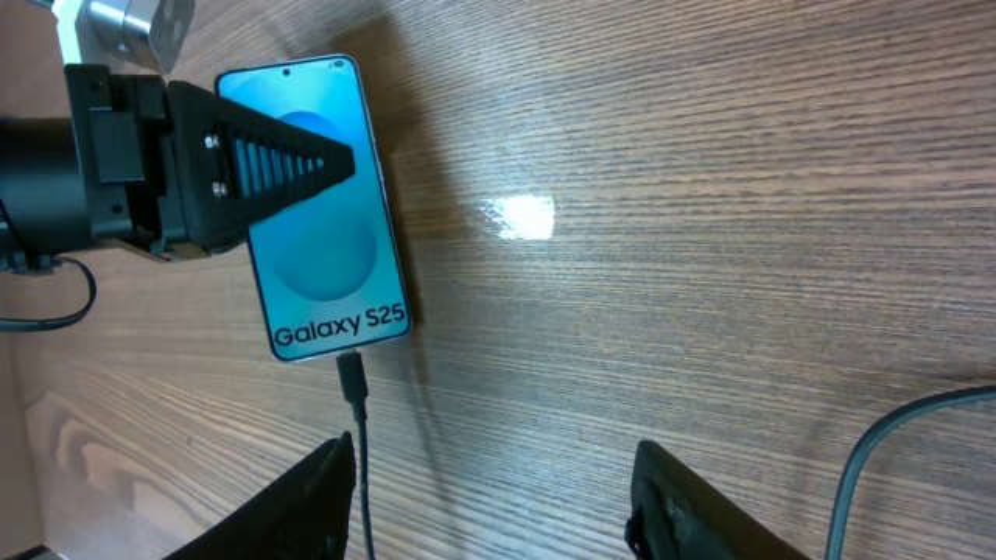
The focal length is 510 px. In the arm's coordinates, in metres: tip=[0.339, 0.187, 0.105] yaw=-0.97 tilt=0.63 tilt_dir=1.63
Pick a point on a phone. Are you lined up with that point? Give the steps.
Phone: at (322, 248)
Going straight down, the gripper lands at: (654, 339)
Error right in the image ≈ -0.152 m
Error up in the image ≈ 0.031 m
Image right, in the arm's axes = (cos(yaw), sin(yaw)) = (cos(-0.97), sin(-0.97)) = (0.565, -0.825)
Image up, in the arm's axes = (-sin(yaw), cos(yaw)) = (0.825, 0.565)
Move = error right × image right + error up × image up = -0.152 × (0.565, -0.825) + 0.031 × (0.825, 0.565) = (-0.060, 0.143) m
New position = tip + move = (0.339, 0.187) + (-0.060, 0.143) = (0.279, 0.330) m
Length of the move = √((-0.060)² + 0.143²) = 0.155 m
Lined up (within 0.02 m)? 0.155 ≥ 0.02, so no
